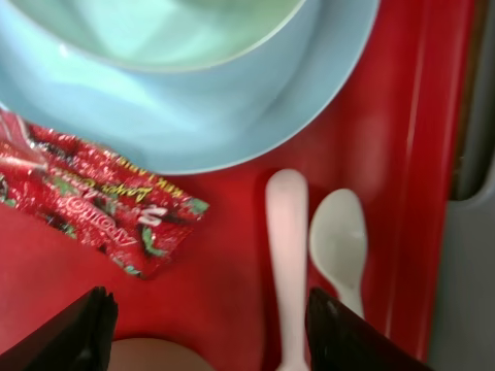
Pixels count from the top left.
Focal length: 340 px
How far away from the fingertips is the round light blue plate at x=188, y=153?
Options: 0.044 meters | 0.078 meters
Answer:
0.078 meters
